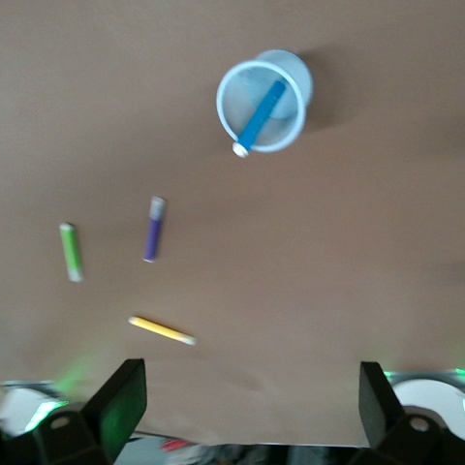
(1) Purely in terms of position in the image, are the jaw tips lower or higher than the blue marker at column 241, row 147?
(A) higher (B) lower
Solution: B
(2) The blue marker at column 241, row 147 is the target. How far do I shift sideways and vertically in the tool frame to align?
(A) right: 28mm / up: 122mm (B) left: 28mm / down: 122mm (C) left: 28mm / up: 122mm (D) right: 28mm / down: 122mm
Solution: C
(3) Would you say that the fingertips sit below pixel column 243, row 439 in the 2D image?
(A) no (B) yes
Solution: A
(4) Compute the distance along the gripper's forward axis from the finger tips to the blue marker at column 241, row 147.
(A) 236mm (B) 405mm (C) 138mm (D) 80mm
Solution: A
